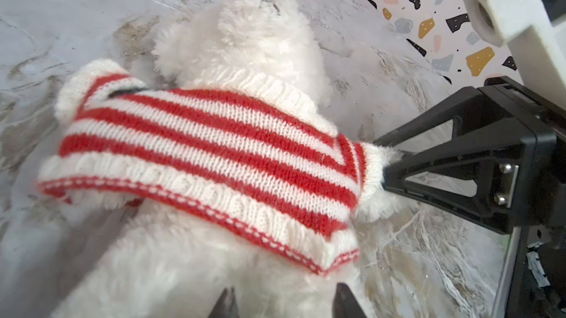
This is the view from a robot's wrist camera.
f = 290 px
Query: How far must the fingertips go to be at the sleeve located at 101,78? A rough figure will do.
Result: Approx. 14 centimetres.
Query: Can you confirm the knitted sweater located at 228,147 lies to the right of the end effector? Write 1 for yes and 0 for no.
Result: 0
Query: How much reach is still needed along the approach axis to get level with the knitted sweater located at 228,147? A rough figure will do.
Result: Approx. 5 centimetres.
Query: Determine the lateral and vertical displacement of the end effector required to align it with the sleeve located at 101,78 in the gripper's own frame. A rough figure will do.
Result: 10 centimetres left and 4 centimetres up.
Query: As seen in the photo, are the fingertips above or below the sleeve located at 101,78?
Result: Below.
